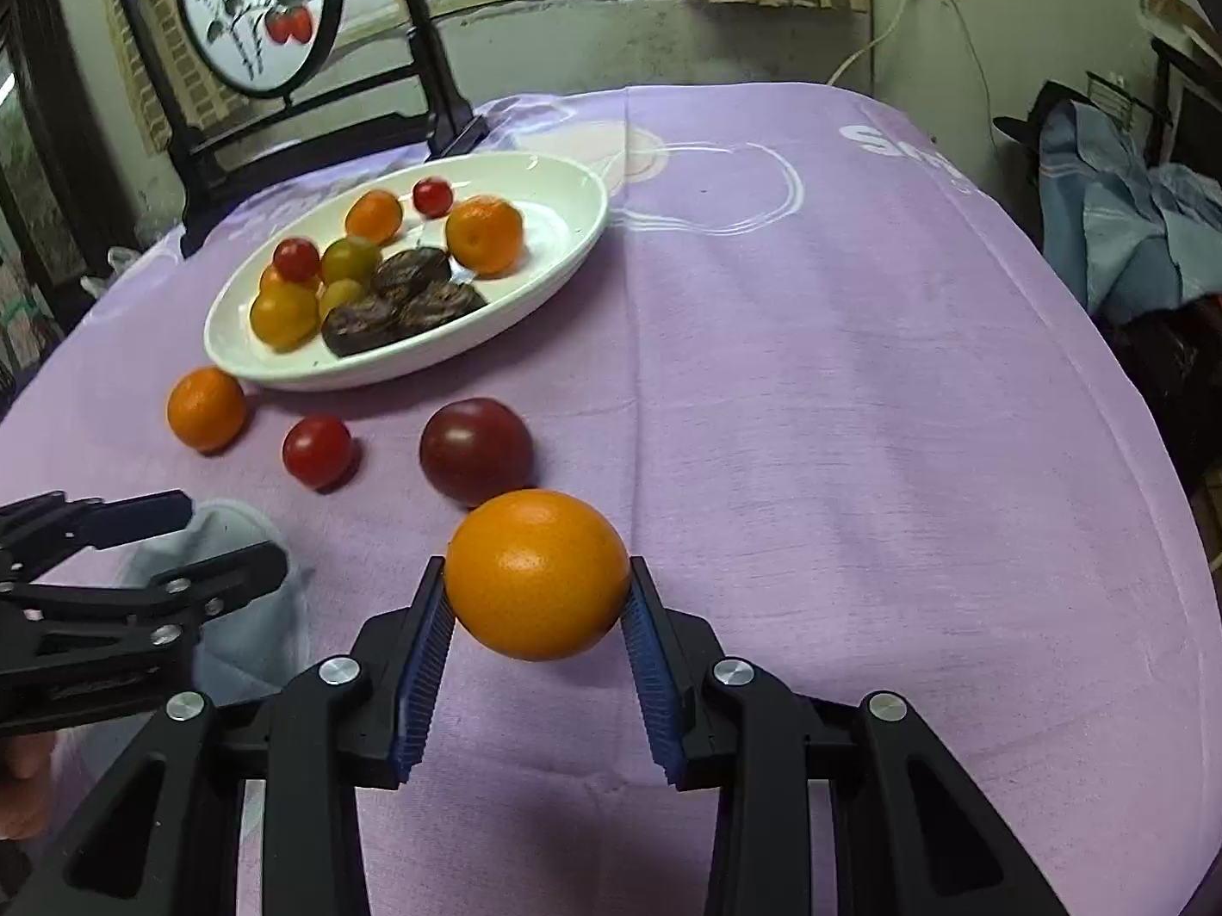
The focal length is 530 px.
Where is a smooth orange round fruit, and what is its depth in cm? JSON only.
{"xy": [537, 572], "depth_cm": 9.7}
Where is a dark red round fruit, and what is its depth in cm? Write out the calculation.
Location: (475, 443)
Endpoints: (422, 471), (527, 429)
Span in pixels = √((527 - 422)² + (471 - 429)²) = 113 px
Actual span ≈ 3.9 cm
Distance = focal length · actual span / span in pixels = 530 · 3.9 / 113 = 18.3 cm
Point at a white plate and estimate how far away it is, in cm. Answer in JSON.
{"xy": [561, 198], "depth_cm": 31.4}
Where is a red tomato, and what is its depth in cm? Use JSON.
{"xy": [294, 256], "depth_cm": 26.4}
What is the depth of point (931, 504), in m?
0.143
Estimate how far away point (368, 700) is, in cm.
7.2
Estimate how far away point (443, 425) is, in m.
0.177
